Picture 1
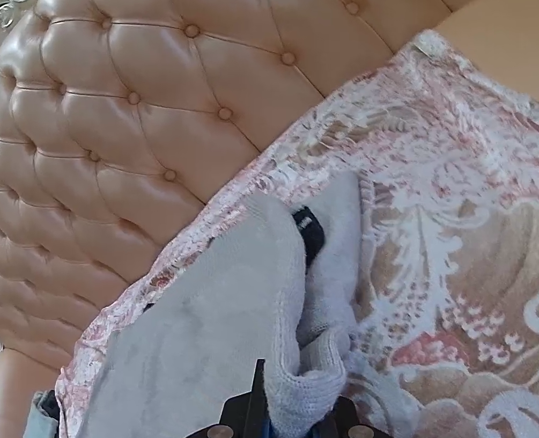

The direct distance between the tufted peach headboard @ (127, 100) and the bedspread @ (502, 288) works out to 55.0 cm.
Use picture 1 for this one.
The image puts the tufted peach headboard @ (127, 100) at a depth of 48.9 cm.
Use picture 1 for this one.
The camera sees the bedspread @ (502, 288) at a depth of 11.3 cm.
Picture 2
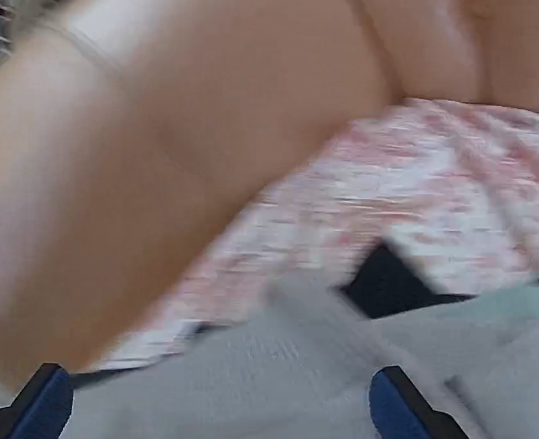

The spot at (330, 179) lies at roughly 30.2 cm from the camera.
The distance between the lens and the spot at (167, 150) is 31.1 cm.
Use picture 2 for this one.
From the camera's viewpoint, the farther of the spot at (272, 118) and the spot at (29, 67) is the spot at (272, 118).
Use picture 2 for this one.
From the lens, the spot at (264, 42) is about 33.2 cm away.
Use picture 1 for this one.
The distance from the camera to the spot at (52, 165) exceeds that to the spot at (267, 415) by 44.9 cm.
